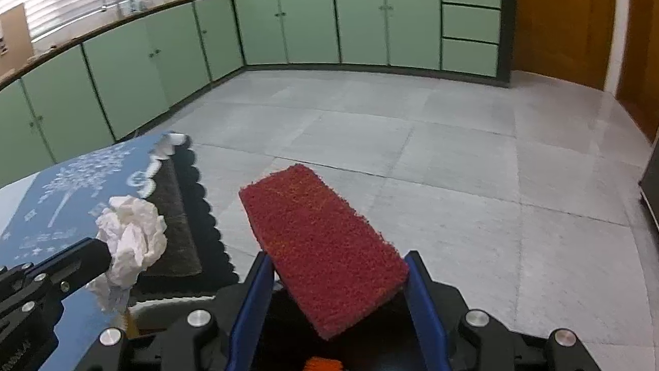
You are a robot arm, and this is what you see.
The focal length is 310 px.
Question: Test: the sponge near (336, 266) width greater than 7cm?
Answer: no

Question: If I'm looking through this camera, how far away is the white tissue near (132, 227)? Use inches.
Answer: approx. 5.1in

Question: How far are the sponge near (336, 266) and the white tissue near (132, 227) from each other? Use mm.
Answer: approx. 104mm

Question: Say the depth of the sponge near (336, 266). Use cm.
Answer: approx. 11.0cm

